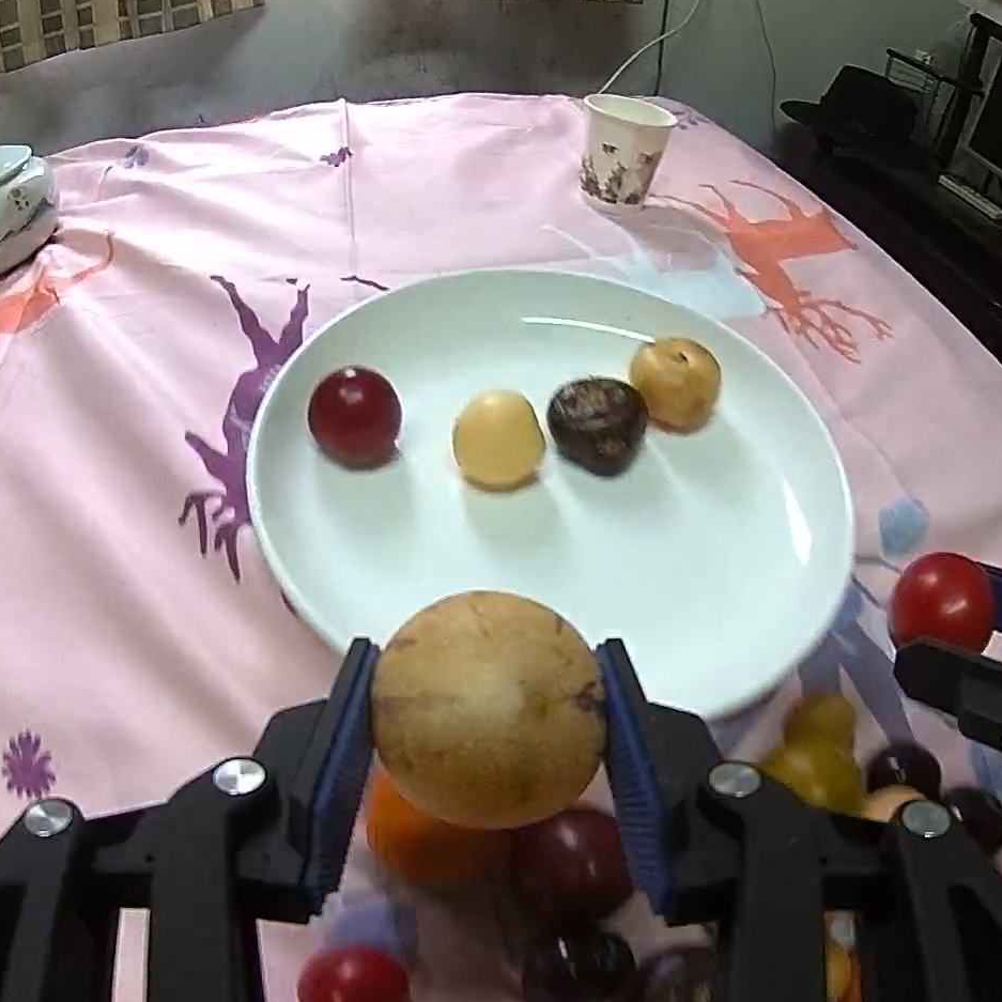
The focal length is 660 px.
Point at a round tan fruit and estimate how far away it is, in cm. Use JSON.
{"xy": [490, 707], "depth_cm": 9.5}
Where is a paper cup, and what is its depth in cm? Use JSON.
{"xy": [622, 149], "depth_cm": 43.1}
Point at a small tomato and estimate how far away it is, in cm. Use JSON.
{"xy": [354, 990], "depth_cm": 13.6}
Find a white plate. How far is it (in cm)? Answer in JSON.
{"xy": [698, 619], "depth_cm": 24.3}
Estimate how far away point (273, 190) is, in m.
0.474
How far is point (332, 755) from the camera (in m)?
0.085
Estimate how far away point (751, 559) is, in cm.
26.1
